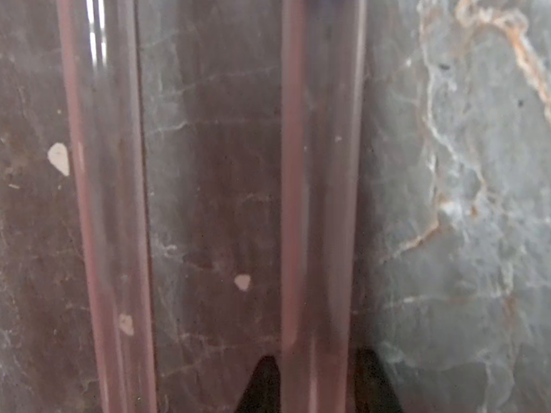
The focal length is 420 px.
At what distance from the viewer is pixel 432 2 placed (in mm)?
69

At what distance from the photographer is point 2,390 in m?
0.18

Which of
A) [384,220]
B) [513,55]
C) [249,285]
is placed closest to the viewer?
[513,55]

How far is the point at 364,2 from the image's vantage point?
2.89 inches

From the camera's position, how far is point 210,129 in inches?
3.94

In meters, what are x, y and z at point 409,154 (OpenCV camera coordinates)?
(0.026, -0.010, 0.080)

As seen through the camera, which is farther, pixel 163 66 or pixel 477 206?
pixel 163 66

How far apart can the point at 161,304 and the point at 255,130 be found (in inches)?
2.31

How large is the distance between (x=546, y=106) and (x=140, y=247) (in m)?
0.10

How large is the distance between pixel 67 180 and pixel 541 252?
0.12m

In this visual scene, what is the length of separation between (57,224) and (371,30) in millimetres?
109

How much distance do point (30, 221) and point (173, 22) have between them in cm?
8.3

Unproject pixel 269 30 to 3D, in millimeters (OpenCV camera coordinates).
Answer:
(-1, -35, 85)

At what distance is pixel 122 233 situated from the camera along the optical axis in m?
0.12

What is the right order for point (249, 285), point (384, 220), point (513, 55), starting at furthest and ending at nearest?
point (249, 285) → point (384, 220) → point (513, 55)

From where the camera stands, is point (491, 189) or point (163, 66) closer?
point (491, 189)

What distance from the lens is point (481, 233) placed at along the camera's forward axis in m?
0.08

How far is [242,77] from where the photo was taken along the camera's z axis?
0.09 metres

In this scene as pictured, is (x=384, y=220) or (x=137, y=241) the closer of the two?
(x=384, y=220)

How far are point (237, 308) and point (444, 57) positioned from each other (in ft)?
0.25

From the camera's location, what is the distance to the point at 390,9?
0.07 metres

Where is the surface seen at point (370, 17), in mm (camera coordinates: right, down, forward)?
(18, -33, 75)

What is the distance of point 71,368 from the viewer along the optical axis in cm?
15.8
